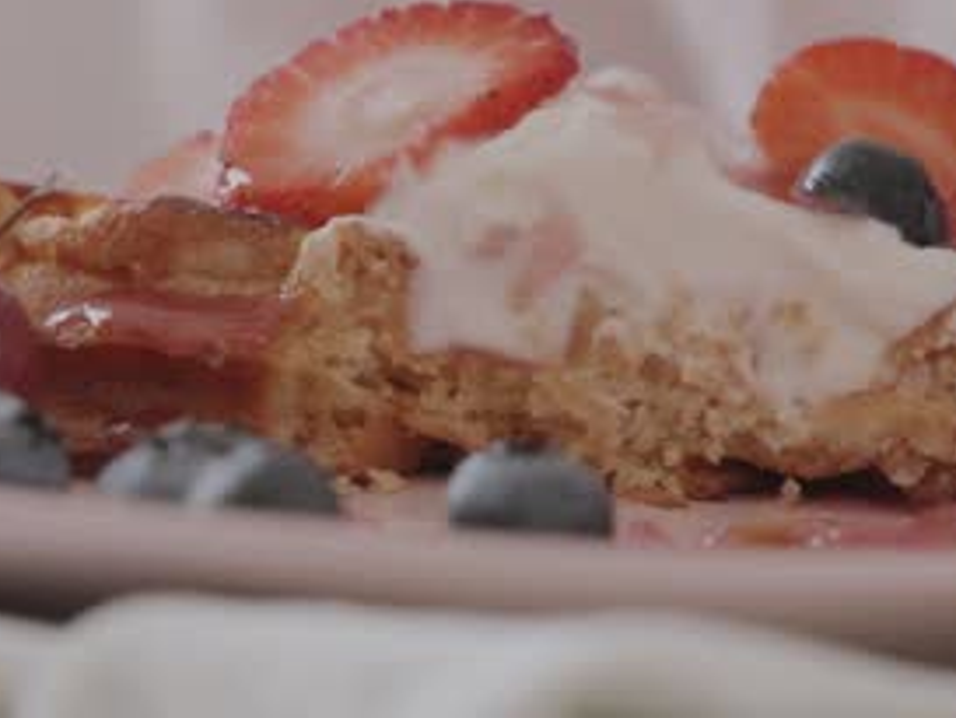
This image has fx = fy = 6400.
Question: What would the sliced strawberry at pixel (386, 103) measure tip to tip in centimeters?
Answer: Measured along its longest side, the sliced strawberry at pixel (386, 103) is about 3.3 centimetres.

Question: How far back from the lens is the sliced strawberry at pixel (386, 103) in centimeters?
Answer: Along the camera's viewing axis, the sliced strawberry at pixel (386, 103) is 58.3 centimetres out.

